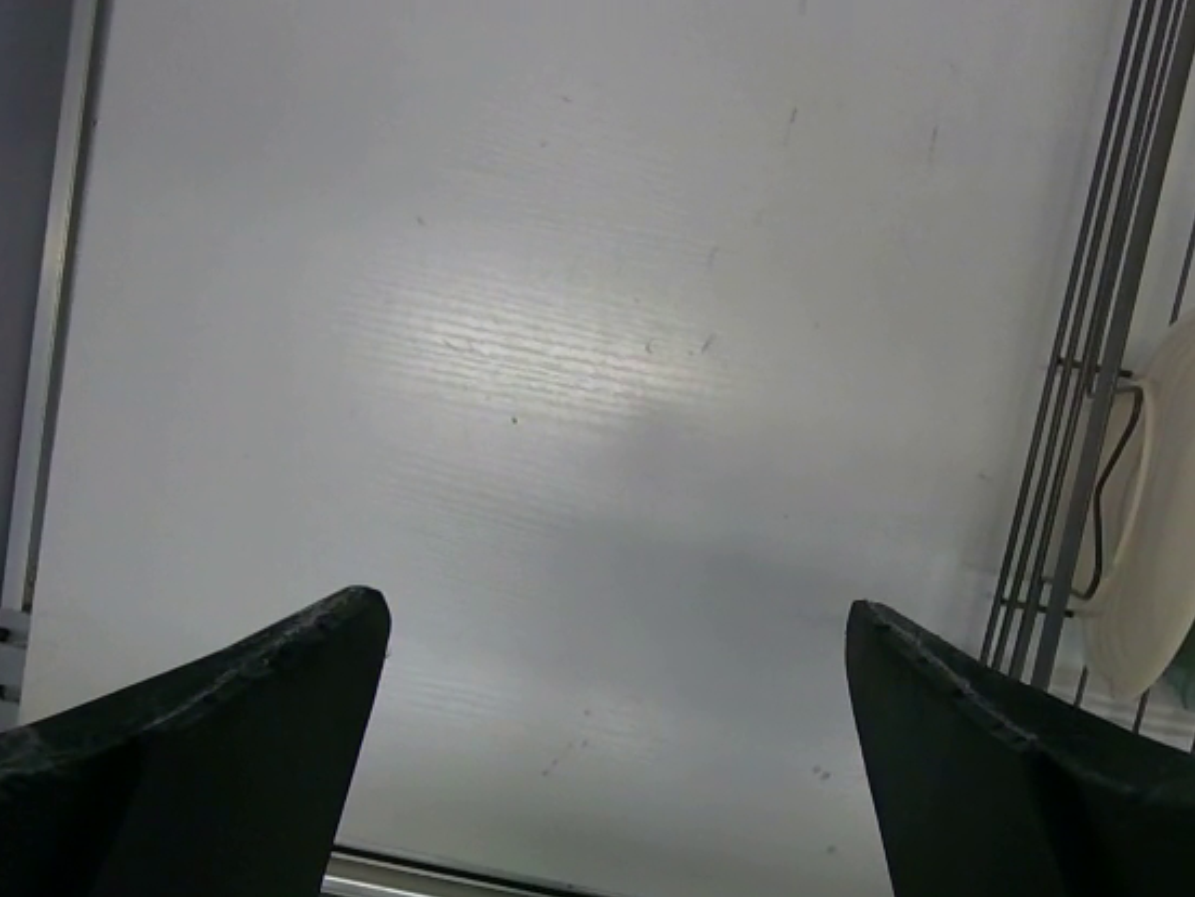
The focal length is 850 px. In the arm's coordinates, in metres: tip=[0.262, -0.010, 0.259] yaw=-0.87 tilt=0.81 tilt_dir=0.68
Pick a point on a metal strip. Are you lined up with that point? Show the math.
Metal strip: at (74, 115)
Where the gripper would land if it went straight down: (623, 515)
Error right in the image ~ -0.248 m
Error up in the image ~ 0.178 m
Image right, in the arm's axes = (cos(yaw), sin(yaw)) = (cos(-0.87), sin(-0.87)) = (0.645, -0.764)
Image up, in the arm's axes = (-sin(yaw), cos(yaw)) = (0.764, 0.645)
Move = error right * image right + error up * image up = -0.248 * (0.645, -0.764) + 0.178 * (0.764, 0.645) = (-0.024, 0.304) m
Target = tip + move = (0.262, -0.010) + (-0.024, 0.304) = (0.238, 0.294) m
Distance to move = sqrt((-0.024)**2 + 0.304**2) = 0.305 m
Lined up (within 0.02 m)? 0.305 >= 0.02, so no
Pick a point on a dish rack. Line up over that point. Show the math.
Dish rack: at (1191, 224)
Where the gripper would land if it went straight down: (623, 515)
Error right in the image ~ 0.255 m
Error up in the image ~ 0.133 m
Image right, in the arm's axes = (cos(yaw), sin(yaw)) = (cos(-0.87), sin(-0.87)) = (0.645, -0.764)
Image up, in the arm's axes = (-sin(yaw), cos(yaw)) = (0.764, 0.645)
Move = error right * image right + error up * image up = 0.255 * (0.645, -0.764) + 0.133 * (0.764, 0.645) = (0.266, -0.109) m
Target = tip + move = (0.262, -0.010) + (0.266, -0.109) = (0.528, -0.119) m
Distance to move = sqrt(0.266**2 + (-0.109)**2) = 0.287 m
Lined up already (within 0.02 m)? 0.287 >= 0.02, so no
